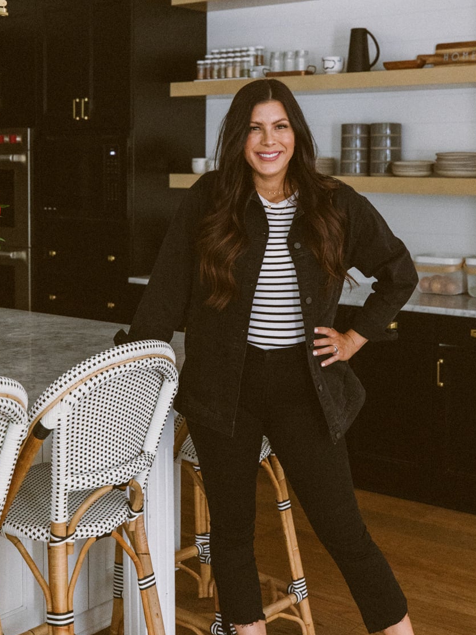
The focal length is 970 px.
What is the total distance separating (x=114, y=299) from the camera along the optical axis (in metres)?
4.92

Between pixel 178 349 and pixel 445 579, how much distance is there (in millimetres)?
1348

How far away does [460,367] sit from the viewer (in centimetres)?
385

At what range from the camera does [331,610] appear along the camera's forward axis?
3.00 metres

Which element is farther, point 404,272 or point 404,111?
point 404,111

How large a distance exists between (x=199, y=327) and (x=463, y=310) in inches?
71.8

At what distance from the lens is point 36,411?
1882mm

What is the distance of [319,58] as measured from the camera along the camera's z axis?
4.72 meters

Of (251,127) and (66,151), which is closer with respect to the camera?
(251,127)

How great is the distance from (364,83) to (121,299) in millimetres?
1604

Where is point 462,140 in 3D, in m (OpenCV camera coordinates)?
(1.00, -0.79, 4.32)

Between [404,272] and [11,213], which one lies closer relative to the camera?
[404,272]

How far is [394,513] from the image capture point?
12.8ft

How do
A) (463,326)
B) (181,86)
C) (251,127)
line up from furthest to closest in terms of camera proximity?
(181,86), (463,326), (251,127)

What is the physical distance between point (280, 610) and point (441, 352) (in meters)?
1.50

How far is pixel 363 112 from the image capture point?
4615 mm

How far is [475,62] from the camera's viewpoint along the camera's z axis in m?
3.96

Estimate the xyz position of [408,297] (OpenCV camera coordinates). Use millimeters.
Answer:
(415, -48, 2355)

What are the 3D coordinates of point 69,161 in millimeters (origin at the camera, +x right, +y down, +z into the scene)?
(-876, -808, 5069)

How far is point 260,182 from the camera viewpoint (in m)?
2.25

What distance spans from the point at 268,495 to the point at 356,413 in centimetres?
198

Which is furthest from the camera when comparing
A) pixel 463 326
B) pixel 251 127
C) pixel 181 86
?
pixel 181 86

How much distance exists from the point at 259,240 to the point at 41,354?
0.70 meters
